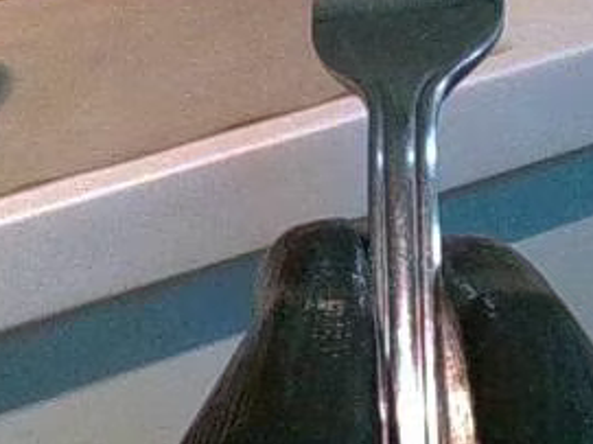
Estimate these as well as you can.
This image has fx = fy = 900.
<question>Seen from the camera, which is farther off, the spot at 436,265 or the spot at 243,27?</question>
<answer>The spot at 243,27.</answer>
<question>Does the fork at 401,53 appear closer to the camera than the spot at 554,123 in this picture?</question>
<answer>Yes.</answer>
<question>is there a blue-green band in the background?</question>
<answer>yes, there is</answer>
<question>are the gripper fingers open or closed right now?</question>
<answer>closed on an object</answer>
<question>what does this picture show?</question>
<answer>Two dark gripper fingers are holding a shiny metal utensil that looks like a fork, near the pale edge of a tan surface.</answer>
